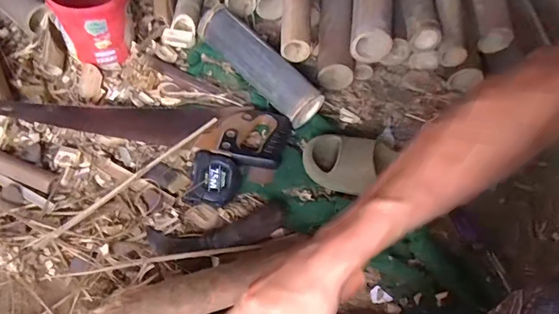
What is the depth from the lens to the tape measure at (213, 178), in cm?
70.4
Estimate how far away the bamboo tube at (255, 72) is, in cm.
79.1
